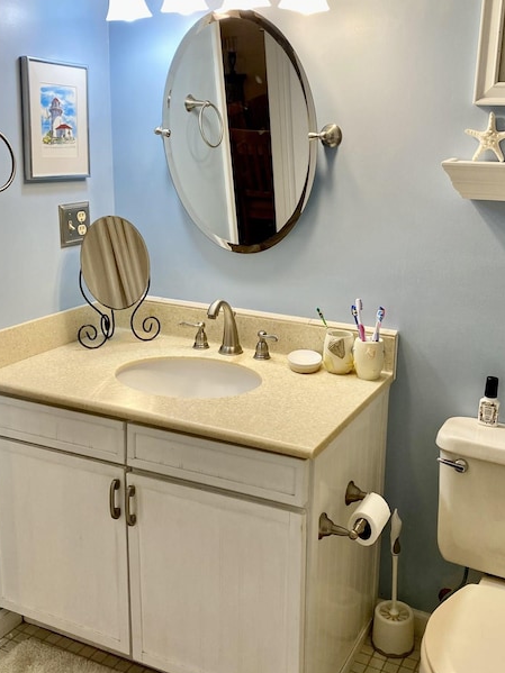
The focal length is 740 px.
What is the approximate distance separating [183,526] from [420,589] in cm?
80

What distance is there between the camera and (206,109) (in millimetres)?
2145

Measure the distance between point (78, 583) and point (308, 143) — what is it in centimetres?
134

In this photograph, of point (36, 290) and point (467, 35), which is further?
point (36, 290)

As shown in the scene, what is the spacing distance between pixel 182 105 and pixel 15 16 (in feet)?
1.65

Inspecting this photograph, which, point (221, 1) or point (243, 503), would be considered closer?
point (243, 503)

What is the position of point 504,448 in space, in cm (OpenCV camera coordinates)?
(62, 27, 180)

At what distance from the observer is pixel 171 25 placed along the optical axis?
2.16m

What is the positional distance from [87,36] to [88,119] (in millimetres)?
241

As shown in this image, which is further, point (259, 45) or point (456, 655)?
point (259, 45)

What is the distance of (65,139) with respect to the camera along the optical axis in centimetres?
217

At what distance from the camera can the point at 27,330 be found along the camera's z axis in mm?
2149

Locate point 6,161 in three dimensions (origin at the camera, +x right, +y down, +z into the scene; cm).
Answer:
(-66, -47, 201)

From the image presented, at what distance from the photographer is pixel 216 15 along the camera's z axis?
2.06m

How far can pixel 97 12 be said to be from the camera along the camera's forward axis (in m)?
2.22

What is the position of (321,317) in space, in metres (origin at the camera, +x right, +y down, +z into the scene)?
(0.20, -0.06, 2.12)

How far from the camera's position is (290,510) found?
1682 millimetres

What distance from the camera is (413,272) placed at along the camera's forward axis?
6.51ft

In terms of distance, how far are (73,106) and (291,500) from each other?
1305 millimetres

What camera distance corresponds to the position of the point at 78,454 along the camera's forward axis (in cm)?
194

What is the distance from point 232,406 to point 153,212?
0.82 meters
